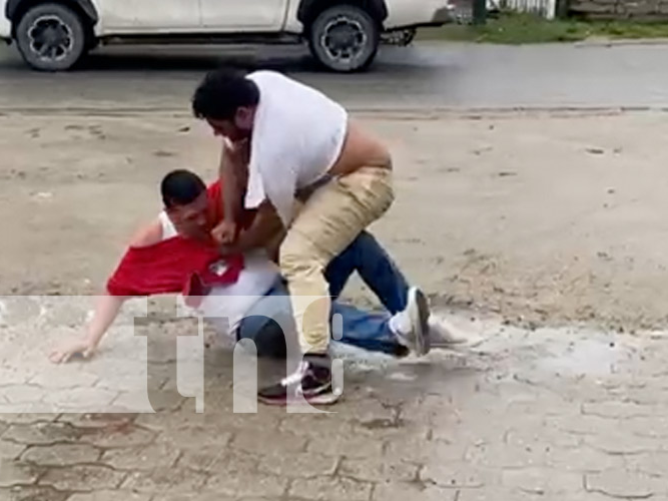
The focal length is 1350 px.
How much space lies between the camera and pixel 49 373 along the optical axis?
464 centimetres

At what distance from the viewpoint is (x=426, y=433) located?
410cm

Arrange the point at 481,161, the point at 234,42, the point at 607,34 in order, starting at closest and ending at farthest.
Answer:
the point at 481,161 < the point at 234,42 < the point at 607,34

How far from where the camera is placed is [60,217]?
6.92 meters

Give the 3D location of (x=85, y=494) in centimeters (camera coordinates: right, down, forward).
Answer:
(-68, 67, 369)

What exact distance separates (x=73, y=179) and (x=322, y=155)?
375 cm

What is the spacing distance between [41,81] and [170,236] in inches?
314

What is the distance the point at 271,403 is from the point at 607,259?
2217mm

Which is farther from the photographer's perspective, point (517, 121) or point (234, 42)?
point (234, 42)

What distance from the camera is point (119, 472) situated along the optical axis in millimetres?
3825

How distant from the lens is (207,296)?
471 cm

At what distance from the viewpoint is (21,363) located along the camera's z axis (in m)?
4.75

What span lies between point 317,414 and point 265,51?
10.2 meters

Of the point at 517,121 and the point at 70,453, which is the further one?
the point at 517,121

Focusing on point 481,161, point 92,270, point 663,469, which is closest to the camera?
point 663,469

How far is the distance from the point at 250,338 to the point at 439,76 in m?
8.15

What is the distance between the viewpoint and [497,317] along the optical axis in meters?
5.24

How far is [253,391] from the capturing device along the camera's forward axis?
176 inches

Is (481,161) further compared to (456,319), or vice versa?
(481,161)

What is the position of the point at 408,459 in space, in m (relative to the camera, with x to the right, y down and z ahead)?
(0.21, 0.60, 3.90)

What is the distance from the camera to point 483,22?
16.8 m

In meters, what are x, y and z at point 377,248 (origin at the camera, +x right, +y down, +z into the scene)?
(0.15, -0.01, 4.75)

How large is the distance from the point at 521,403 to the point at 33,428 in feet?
5.03
